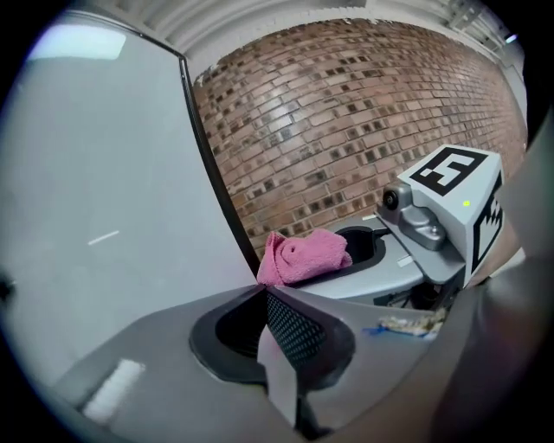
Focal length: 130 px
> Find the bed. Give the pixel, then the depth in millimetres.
Not in the image.
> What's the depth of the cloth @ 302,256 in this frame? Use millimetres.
88 millimeters.
